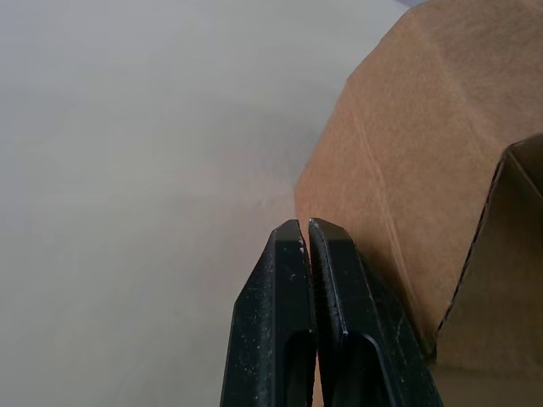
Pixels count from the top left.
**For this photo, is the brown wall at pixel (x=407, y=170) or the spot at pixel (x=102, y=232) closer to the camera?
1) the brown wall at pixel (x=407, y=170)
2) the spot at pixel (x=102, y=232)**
1) the brown wall at pixel (x=407, y=170)

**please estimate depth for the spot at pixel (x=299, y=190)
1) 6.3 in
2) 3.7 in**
1) 6.3 in

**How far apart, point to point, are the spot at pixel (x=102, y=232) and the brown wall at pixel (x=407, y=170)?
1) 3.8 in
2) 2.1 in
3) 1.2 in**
1) 3.8 in

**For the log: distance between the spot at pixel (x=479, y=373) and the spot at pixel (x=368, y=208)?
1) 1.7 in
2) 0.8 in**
1) 1.7 in

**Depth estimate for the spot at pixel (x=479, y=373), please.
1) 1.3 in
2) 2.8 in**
2) 2.8 in

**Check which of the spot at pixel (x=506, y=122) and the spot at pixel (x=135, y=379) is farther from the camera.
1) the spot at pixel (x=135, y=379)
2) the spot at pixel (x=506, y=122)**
1) the spot at pixel (x=135, y=379)

